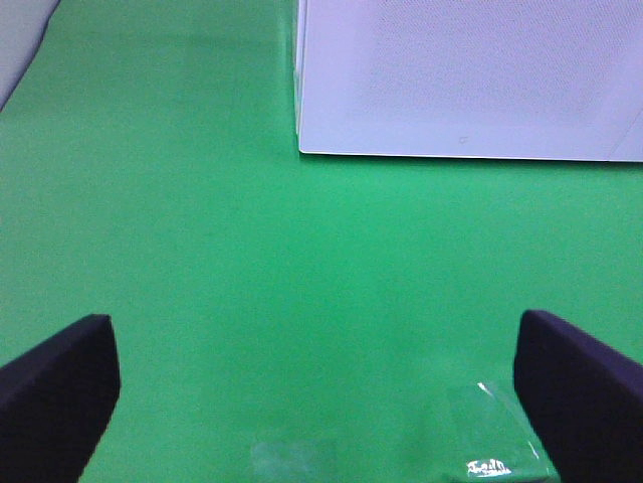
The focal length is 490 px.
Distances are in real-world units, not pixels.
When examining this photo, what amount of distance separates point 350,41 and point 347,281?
19.2 cm

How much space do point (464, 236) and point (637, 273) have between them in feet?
0.481

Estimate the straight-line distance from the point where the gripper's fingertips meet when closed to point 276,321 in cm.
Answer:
26.8

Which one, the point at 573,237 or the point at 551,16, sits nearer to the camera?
the point at 551,16

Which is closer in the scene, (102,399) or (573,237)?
(102,399)

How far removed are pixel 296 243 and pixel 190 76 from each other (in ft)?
0.891

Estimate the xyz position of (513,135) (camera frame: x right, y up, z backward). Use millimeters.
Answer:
(182, 79, -468)

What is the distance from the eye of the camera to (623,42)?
397 millimetres

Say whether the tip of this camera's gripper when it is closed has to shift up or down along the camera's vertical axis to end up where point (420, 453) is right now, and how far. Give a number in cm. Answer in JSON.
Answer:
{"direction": "down", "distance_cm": 12.1}

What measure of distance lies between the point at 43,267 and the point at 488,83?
0.398 metres

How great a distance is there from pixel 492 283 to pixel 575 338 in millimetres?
327

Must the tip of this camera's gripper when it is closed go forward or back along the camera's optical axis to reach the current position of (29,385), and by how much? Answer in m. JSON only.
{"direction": "back", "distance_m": 0.035}

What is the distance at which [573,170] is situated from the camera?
1.664ft

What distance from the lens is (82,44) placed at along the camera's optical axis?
0.611 metres

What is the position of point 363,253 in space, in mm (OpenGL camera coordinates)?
(38, -29, -429)

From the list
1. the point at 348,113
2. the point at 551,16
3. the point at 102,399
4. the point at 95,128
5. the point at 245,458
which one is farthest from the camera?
the point at 95,128

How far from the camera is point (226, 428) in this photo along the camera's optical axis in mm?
332

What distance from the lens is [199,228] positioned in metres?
0.437

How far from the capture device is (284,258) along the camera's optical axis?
422mm

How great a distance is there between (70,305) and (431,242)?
29.9 cm

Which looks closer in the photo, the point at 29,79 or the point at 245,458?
the point at 245,458

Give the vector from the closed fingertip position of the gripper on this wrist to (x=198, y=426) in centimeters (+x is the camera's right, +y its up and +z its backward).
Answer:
(-8.0, -10.5, -21.1)

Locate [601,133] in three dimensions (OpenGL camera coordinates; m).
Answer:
(0.263, 0.080, -0.468)

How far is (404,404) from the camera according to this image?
347mm

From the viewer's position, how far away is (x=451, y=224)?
454 millimetres

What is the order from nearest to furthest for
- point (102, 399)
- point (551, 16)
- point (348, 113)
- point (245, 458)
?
point (102, 399), point (245, 458), point (551, 16), point (348, 113)

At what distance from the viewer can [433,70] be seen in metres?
0.413
